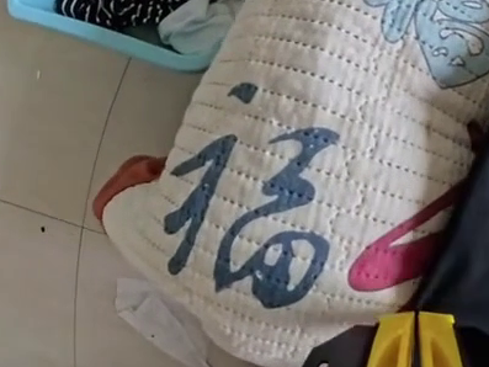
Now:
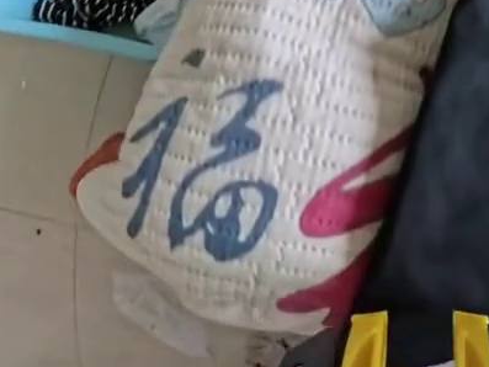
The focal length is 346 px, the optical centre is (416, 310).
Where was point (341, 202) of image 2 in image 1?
[389, 258]
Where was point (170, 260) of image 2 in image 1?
[214, 301]
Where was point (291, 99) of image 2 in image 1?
[346, 151]
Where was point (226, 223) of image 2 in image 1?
[275, 272]
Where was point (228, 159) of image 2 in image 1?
[280, 209]
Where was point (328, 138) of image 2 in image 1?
[380, 195]
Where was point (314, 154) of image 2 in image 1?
[366, 210]
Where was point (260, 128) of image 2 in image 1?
[314, 180]
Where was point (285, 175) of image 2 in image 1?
[337, 229]
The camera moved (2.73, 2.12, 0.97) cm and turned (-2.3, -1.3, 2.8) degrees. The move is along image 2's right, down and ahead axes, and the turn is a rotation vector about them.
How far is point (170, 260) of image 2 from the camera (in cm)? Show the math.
Match in image 1: (214, 301)
Lens distortion: too large to triangulate
Depth ≈ 16.1 cm
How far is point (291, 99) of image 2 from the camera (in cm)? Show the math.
Match in image 1: (346, 151)
Lens distortion: too large to triangulate
Depth ≈ 14.4 cm
